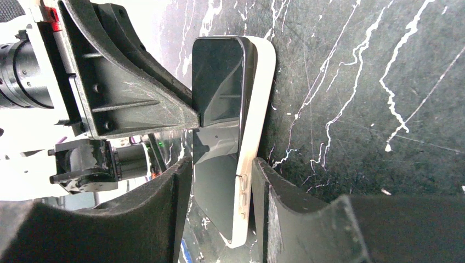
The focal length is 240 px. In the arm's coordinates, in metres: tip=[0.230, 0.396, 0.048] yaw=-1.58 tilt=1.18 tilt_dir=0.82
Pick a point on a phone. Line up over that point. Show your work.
Phone: at (231, 75)
Spot straight below the gripper: (230, 160)
Gap right in the picture ≈ 0.004 m
Gap up in the picture ≈ 0.053 m
Picture right, in the arm's axes = (cos(yaw), sin(yaw)) = (cos(-1.58), sin(-1.58)) = (-0.009, -1.000)
Picture up, in the arm's axes = (-sin(yaw), cos(yaw)) = (1.000, -0.009)
Move = gap right × picture right + gap up × picture up = 0.004 × (-0.009, -1.000) + 0.053 × (1.000, -0.009) = (0.053, -0.004) m
Goal = tip + move = (0.230, 0.396) + (0.053, -0.004) = (0.283, 0.392) m
Distance to move = √(0.053² + (-0.004)²) = 0.053 m
Already lined up (within 0.02 m)? 0.053 ≥ 0.02, so no
